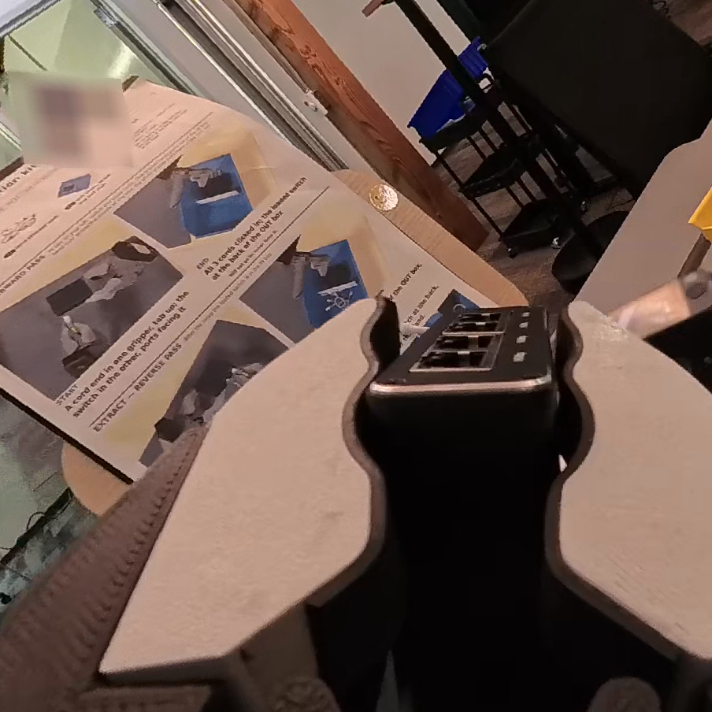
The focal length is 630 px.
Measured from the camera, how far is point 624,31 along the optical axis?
1.132 meters

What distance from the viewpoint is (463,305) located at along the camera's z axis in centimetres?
54.3

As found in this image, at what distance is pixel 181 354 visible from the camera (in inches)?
19.42

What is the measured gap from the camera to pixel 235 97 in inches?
170.93

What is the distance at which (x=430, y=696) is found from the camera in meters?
0.105

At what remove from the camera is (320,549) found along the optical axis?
7.7cm

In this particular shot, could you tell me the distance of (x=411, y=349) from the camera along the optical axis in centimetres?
11.2

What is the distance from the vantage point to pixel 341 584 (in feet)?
0.235

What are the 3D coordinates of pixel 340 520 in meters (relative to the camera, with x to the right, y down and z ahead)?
(-0.001, 0.020, 0.080)

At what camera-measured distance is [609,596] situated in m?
0.065
